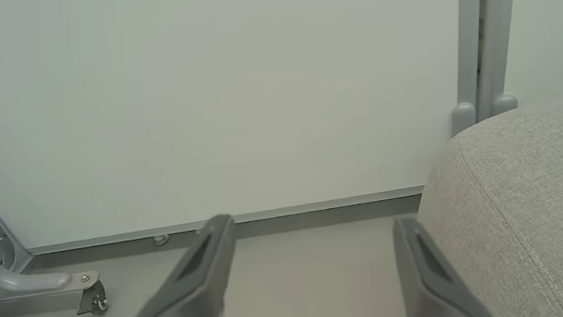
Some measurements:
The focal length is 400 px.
If I'm looking through this camera, how far away is point (221, 156)?
A: 164.2 centimeters B: 77.0 centimeters
-> B
Estimate how far from the lens point (352, 100) is.
A: 70.2 centimeters B: 100.2 centimeters
-> A
depth from camera for point (6, 275)
A: 270.4 centimeters B: 78.6 centimeters C: 118.7 centimeters D: 179.1 centimeters
-> B
For this image, determine the depth of point (273, 171).
A: 28.0 centimeters B: 77.9 centimeters C: 39.4 centimeters D: 55.4 centimeters
-> B
Report the depth value at point (442, 77).
A: 33.4 centimeters B: 136.1 centimeters C: 67.5 centimeters
-> C
I wonder if point (10, 235) is further away from the camera than point (238, 143).
A: Yes B: No
-> A
